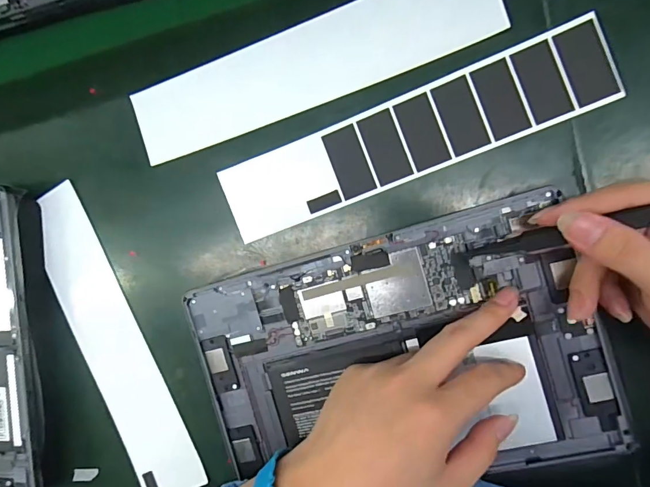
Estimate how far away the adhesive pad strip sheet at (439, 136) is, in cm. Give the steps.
Edges: (227, 205), (611, 54)
Real span: about 28.5 cm
Span in pixels = sqrt((611 - 227)^2 + (205 - 54)^2) = 413 px
Focal length: about 410 px
Distance from the camera = focal length * real span / span in pixels = 410 * 28.5 / 413 = 28.3 cm
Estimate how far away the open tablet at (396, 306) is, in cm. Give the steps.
Edges: (223, 433), (601, 323)
Real span: about 26.1 cm
Span in pixels = sqrt((601 - 223)^2 + (433 - 323)^2) = 394 px
Distance from the camera = focal length * real span / span in pixels = 410 * 26.1 / 394 = 27.2 cm
